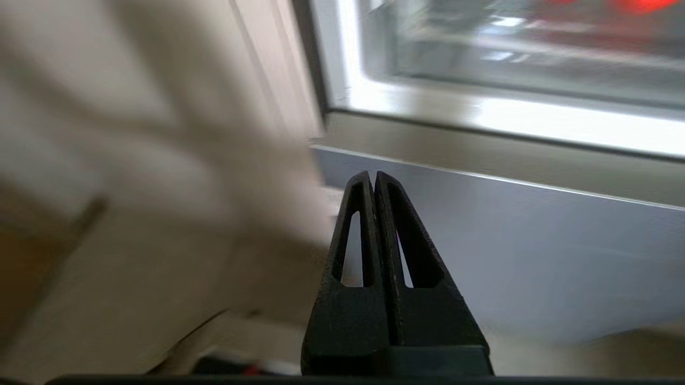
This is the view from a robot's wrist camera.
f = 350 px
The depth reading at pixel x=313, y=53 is 41.9 centimetres.
